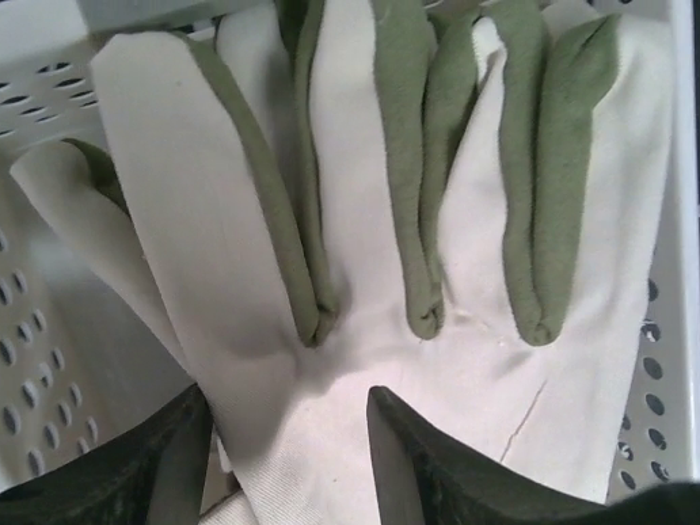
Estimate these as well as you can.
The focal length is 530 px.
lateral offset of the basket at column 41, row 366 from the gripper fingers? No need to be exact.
8 centimetres to the left
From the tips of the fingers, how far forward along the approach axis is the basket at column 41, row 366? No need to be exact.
2 centimetres
